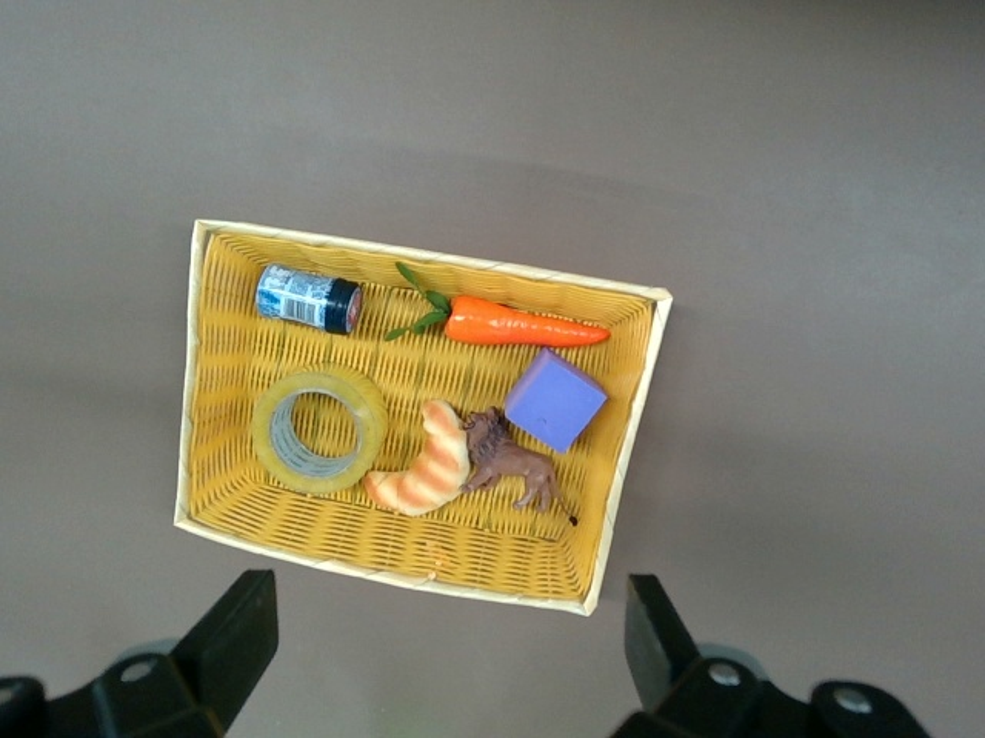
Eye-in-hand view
In this photo, which way must the carrot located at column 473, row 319 travel vertically to reach the croissant: up or down?

down

Against the yellow basket located at column 484, row 549, is the tape positioned right or left in this shot?

left

If the gripper travels 200 mm the way it's pointing, do its fingertips pass the point level with the croissant?

No.

Determine whether the croissant must be displaced right or left in the image frame to align with the gripper.

right

To get the tape over to the carrot, would it have to go right or left in the image?

right

For reaching the carrot, does the tape go up or down in the picture?

up

